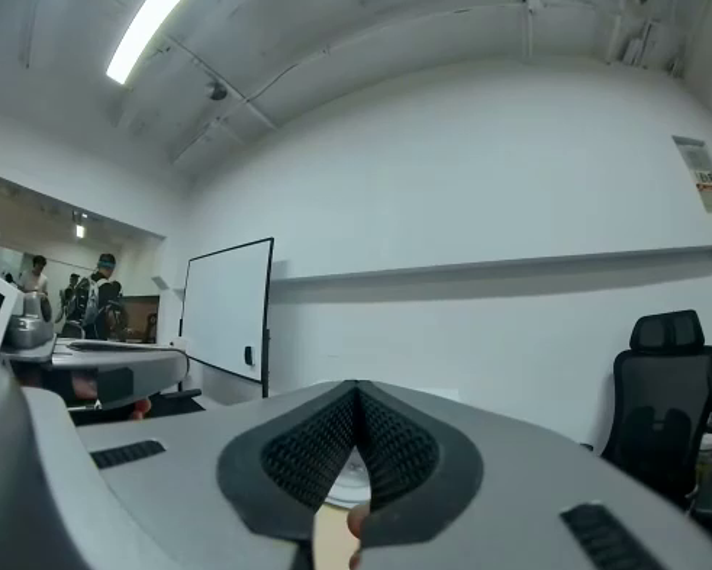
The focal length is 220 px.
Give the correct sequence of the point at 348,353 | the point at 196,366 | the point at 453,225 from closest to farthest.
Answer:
the point at 453,225 < the point at 348,353 < the point at 196,366

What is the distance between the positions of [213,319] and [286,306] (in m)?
0.58

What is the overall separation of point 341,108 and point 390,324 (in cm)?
171.9

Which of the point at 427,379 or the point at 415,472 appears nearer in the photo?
the point at 415,472

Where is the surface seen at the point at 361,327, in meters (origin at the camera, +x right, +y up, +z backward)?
(0.034, -0.250, -1.286)

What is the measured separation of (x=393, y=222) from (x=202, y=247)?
2089mm

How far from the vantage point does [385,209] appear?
116.9 centimetres

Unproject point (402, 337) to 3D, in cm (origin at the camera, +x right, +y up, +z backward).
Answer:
(25.3, -28.7, -116.9)

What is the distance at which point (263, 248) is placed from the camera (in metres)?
1.35

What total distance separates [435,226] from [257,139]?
2.16 m

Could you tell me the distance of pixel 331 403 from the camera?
88mm

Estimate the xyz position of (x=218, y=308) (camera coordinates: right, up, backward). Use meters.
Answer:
(-1.030, -0.176, -1.495)

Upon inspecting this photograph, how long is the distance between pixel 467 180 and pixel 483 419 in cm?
120.5

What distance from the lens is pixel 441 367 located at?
104.9 cm

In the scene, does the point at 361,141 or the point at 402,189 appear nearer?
the point at 402,189

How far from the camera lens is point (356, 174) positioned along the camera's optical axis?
130.0 cm

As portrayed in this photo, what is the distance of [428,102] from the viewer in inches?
45.31

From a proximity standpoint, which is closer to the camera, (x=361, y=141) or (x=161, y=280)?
(x=361, y=141)

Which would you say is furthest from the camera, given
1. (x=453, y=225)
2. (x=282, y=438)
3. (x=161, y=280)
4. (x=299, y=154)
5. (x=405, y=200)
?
(x=161, y=280)

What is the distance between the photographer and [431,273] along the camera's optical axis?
1.15 m

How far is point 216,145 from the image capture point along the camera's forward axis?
2.10 meters

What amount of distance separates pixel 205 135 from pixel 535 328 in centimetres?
333.1

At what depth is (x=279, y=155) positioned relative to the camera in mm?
1728
